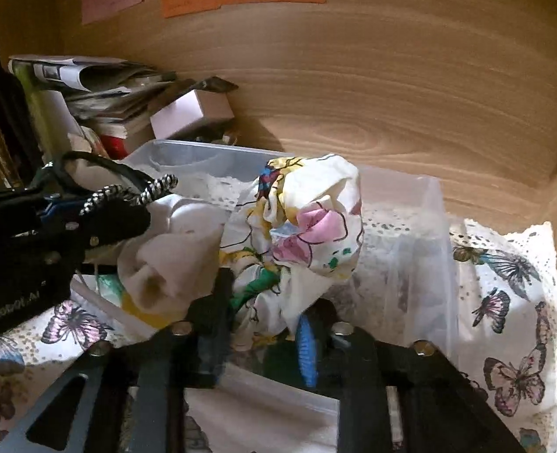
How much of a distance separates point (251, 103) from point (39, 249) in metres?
0.28

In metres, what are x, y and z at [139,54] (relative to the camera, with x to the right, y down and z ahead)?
(-0.194, -0.243, 0.289)

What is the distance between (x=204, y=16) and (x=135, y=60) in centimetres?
13.5

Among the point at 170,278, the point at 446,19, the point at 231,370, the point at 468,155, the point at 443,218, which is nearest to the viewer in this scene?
the point at 231,370

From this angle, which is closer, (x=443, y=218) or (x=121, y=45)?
(x=443, y=218)

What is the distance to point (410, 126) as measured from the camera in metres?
0.26

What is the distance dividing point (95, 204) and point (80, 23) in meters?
0.43

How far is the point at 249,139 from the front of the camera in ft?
1.10

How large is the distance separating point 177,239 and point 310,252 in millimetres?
65

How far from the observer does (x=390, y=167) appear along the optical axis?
29.9 cm

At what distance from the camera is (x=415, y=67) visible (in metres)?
0.21

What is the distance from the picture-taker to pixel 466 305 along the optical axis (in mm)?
171

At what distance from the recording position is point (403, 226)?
224 mm

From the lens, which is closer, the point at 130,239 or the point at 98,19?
the point at 130,239

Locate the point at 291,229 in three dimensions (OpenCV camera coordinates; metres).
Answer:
(0.005, 0.001, 0.102)

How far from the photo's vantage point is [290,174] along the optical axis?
11.0cm

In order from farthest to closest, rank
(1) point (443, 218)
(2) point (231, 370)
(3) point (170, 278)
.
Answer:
(1) point (443, 218) > (3) point (170, 278) > (2) point (231, 370)

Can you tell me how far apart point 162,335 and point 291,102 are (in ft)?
0.92

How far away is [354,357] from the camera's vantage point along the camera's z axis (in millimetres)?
69

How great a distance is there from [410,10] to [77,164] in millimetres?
323

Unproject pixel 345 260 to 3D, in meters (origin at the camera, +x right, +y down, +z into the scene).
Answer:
(0.025, 0.013, 0.100)

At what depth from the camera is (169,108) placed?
25.8 cm

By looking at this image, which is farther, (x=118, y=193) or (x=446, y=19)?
(x=446, y=19)
